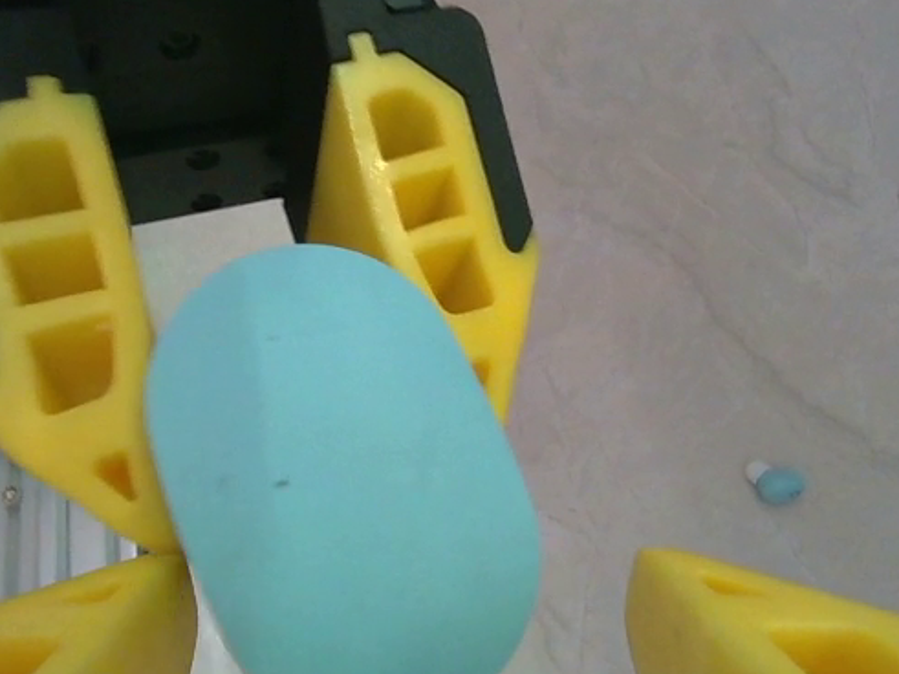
Prompt: How should the jaws travel relative to themselves to get to the case @ <343, 493>? [cm]
Response: 0.8cm to the left; 1.9cm up; 0.3cm back

